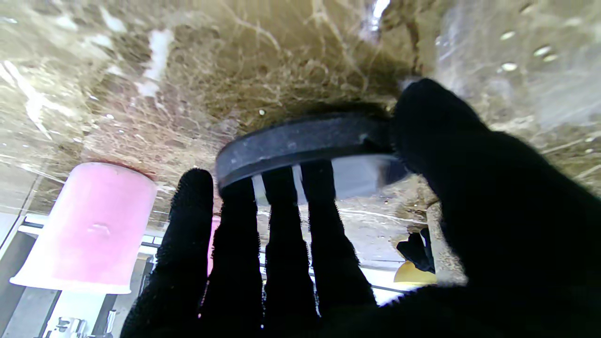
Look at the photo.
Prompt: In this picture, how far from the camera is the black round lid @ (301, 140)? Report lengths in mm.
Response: 83

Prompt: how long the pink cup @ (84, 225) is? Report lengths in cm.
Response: 8.0

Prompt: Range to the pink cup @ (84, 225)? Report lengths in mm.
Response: 155

